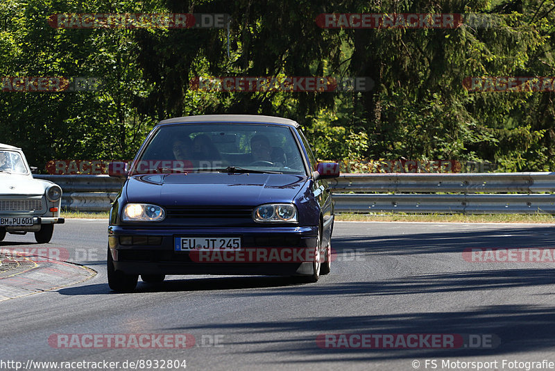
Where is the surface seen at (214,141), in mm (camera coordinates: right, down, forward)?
(-630, -442, 18594)

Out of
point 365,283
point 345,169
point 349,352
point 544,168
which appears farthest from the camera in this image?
point 544,168

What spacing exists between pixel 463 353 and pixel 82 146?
5203 centimetres

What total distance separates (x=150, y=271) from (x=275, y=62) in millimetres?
40437

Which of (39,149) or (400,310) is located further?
(39,149)

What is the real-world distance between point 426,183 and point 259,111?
53.3ft

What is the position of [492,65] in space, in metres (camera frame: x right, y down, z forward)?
(6.53, -3.63, 56.16)

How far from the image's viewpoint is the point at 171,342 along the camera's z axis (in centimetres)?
1200

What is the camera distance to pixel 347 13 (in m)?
52.0

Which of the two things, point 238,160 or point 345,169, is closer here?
point 238,160

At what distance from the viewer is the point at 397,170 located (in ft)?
171

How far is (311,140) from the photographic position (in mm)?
59719

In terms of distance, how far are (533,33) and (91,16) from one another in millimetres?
15089

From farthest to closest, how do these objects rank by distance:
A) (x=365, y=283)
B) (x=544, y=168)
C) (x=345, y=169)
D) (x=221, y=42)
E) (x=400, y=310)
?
1. (x=544, y=168)
2. (x=221, y=42)
3. (x=345, y=169)
4. (x=365, y=283)
5. (x=400, y=310)

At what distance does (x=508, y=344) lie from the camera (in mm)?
11633

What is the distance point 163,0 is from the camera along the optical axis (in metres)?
58.9

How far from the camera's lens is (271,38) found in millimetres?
55125

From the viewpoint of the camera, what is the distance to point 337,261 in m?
22.1

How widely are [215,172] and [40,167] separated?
143ft

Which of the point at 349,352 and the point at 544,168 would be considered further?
the point at 544,168

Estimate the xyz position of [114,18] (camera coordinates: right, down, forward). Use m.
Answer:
(-5.43, -5.57, 61.84)

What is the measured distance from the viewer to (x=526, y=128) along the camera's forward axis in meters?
67.9

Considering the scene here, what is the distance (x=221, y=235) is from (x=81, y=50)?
48712 mm
